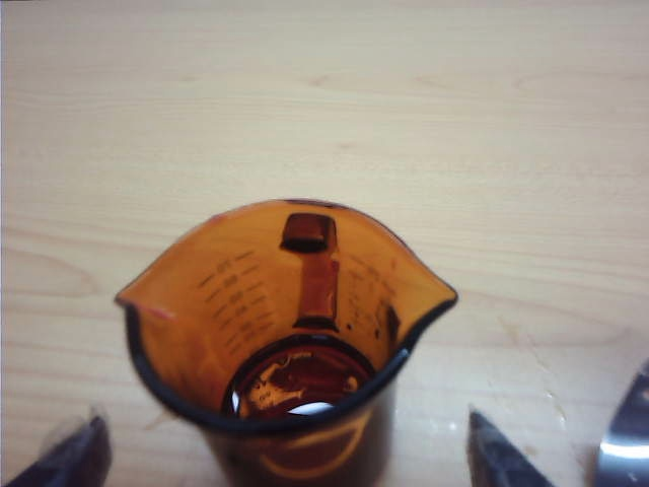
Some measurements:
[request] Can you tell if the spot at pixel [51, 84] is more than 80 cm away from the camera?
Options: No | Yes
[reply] No
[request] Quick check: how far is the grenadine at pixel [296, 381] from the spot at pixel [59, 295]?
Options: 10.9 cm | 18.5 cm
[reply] 10.9 cm
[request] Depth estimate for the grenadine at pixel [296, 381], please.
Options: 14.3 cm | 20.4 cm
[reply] 14.3 cm
